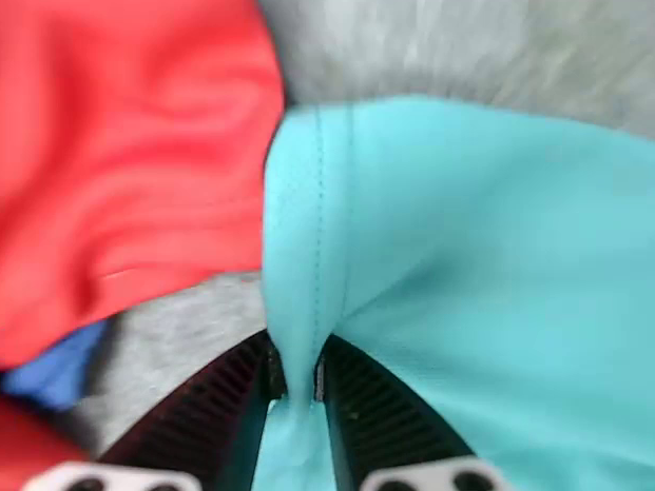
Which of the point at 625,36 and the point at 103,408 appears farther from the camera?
the point at 103,408

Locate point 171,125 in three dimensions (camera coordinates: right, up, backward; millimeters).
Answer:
(-34, 26, -104)

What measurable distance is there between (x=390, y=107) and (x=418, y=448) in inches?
2.91

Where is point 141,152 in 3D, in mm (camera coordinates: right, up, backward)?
(-41, 21, -105)

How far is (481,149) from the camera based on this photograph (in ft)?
0.382

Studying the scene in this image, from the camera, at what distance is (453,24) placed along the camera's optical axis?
4.35 inches

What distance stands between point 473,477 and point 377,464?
0.050 feet

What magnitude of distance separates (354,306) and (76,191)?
2.98 inches

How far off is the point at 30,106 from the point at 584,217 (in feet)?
0.429

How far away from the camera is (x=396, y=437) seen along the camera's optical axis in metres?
0.087

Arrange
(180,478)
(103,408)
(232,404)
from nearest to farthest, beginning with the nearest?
(180,478) < (232,404) < (103,408)

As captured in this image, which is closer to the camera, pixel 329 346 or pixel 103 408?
pixel 329 346

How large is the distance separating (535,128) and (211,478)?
10.3 cm

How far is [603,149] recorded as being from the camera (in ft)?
0.392

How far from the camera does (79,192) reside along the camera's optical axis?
0.349 feet

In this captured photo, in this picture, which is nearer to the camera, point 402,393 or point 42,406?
point 402,393

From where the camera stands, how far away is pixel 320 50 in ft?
0.369

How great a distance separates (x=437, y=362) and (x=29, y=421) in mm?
122

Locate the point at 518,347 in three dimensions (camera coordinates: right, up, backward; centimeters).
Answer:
(5.7, -3.0, -14.6)

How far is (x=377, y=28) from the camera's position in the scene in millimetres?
111

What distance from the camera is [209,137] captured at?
0.107 meters

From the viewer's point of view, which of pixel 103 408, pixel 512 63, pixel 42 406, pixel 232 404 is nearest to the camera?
pixel 232 404

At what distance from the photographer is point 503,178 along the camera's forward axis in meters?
0.121
